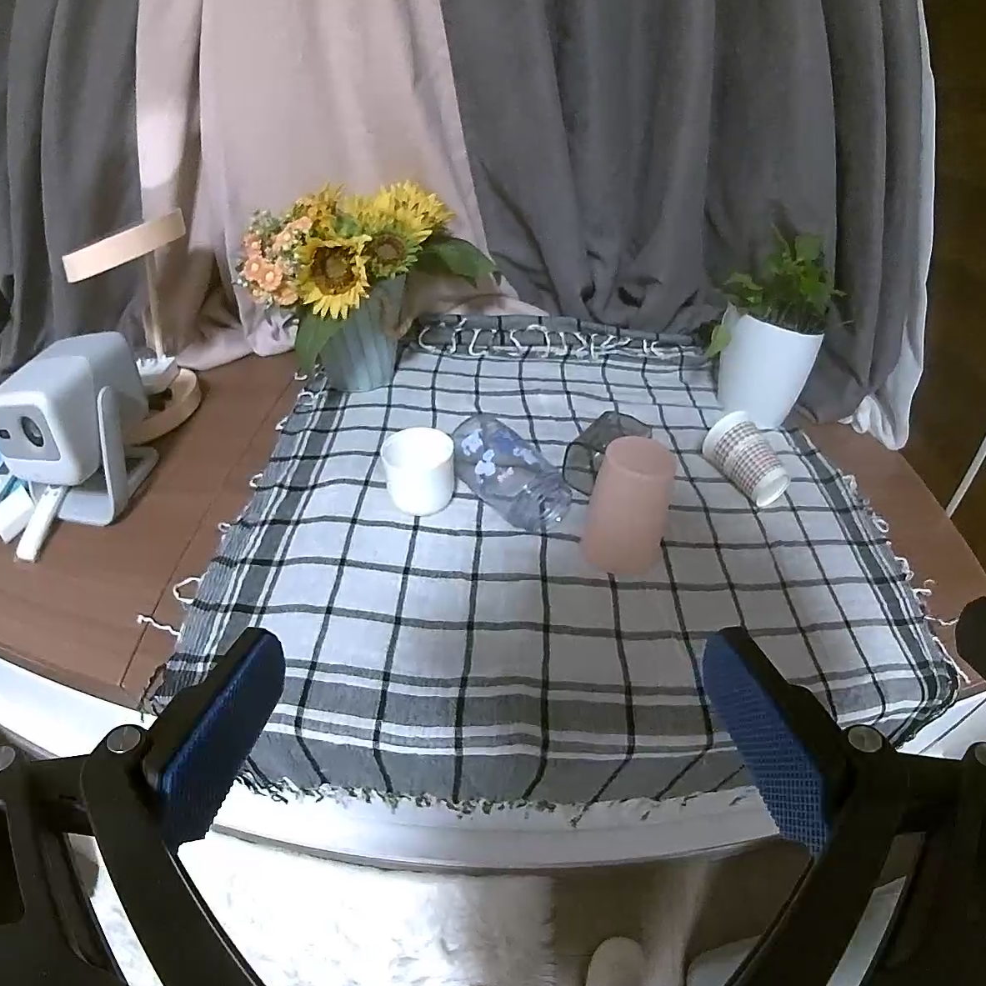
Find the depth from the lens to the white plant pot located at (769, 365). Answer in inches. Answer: ~22.6 inches
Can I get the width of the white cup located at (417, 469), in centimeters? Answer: ~6.4 centimeters
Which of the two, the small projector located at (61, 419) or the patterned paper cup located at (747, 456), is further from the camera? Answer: the patterned paper cup
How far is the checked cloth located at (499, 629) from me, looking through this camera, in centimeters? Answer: ~39.4 centimeters
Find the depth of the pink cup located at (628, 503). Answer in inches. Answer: ~15.6 inches
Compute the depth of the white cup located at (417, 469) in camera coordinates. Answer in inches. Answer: ~17.7 inches
